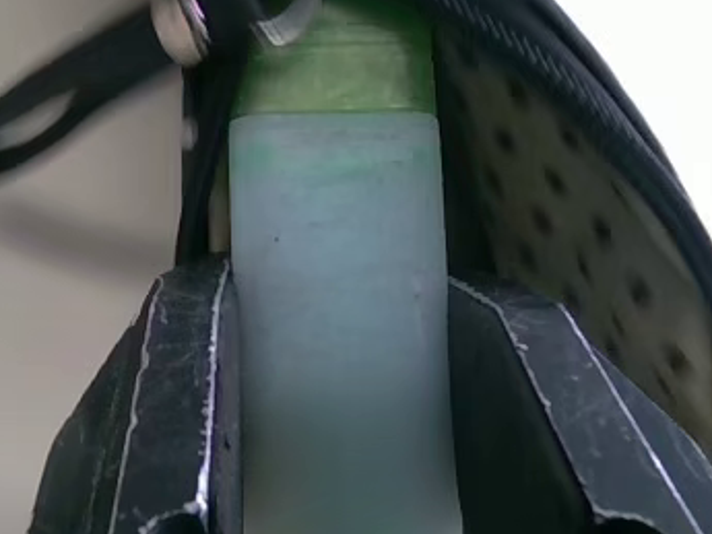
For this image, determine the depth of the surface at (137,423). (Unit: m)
Approximately 0.063 m

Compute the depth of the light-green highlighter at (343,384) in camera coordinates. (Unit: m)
Approximately 0.092 m

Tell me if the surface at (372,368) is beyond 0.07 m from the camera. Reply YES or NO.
YES

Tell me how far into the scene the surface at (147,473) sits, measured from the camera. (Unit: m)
Approximately 0.060 m

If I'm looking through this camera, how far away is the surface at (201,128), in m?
Approximately 0.097 m

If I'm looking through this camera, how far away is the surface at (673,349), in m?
Approximately 0.098 m

